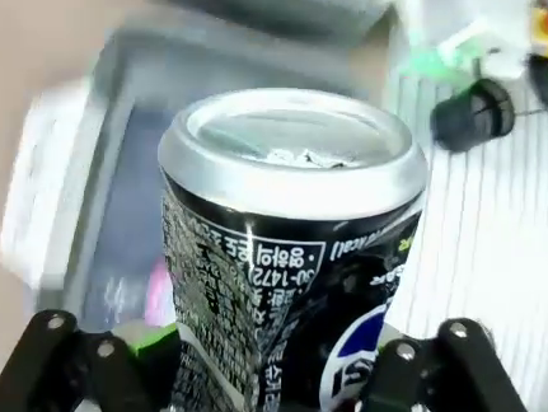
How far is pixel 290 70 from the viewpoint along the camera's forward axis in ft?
1.188

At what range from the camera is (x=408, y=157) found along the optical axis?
0.294 feet

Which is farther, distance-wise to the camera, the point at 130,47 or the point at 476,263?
the point at 476,263

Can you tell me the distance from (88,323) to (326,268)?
339 millimetres

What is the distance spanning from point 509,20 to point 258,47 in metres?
0.411

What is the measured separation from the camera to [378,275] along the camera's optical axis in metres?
0.094

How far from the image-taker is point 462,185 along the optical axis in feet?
2.069

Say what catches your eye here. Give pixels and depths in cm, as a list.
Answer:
- dented dark can (287, 247): 8.3 cm

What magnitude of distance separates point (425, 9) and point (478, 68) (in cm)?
11.7

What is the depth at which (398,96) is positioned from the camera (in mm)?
634

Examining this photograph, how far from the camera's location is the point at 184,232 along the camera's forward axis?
9.2cm

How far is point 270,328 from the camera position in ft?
0.296

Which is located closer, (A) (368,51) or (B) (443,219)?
(A) (368,51)

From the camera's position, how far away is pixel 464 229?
622 millimetres

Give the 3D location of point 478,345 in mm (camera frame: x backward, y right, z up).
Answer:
(-108, 53, -36)

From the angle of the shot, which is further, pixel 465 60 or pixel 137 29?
pixel 465 60

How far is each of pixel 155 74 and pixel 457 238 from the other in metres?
0.460

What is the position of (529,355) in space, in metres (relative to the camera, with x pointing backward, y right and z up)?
(-0.631, 0.409, -0.239)
